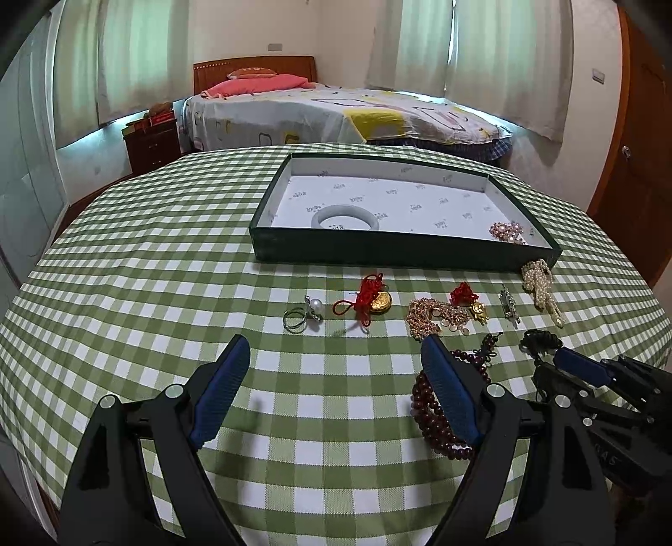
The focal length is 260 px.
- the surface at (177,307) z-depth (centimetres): 17.9
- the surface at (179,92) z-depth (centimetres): 150.7
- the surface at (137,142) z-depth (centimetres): 134.6
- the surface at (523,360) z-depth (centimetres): 15.3
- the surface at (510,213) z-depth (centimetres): 31.0
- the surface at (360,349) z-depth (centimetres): 16.4
